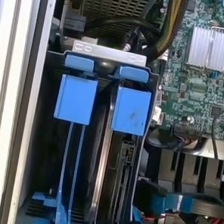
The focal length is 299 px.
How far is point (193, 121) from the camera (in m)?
0.327
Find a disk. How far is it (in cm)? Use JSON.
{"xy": [122, 182], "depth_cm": 18.6}
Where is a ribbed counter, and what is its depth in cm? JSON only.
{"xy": [7, 68], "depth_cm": 32.6}
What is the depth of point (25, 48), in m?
0.326
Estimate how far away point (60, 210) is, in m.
0.188
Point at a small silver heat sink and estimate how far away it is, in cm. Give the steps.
Pixel: (209, 50)
Edge pixels: (205, 68), (213, 27)
Size in the image = sqrt((213 - 205)^2 + (68 - 27)^2) = 42 px
Real size: about 4.5 cm
Distance = focal length * real size / size in the image = 299 * 4.5 / 42 = 32.0 cm
